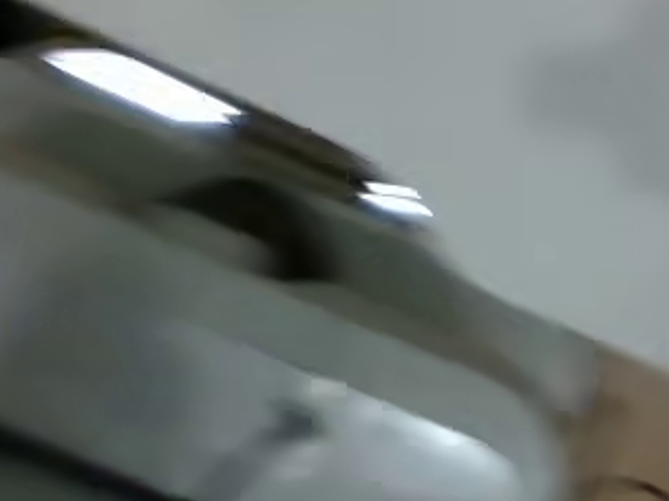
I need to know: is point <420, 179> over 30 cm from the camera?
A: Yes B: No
A
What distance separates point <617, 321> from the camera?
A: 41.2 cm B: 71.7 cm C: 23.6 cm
A
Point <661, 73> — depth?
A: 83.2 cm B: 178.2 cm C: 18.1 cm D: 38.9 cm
D
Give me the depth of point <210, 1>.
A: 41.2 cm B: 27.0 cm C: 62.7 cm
A
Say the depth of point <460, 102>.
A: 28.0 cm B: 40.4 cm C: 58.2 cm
B
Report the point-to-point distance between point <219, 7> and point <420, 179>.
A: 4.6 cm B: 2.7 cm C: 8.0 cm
C
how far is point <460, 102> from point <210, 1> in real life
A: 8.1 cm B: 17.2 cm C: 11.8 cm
A
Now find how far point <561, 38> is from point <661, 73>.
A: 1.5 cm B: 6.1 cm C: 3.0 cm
C
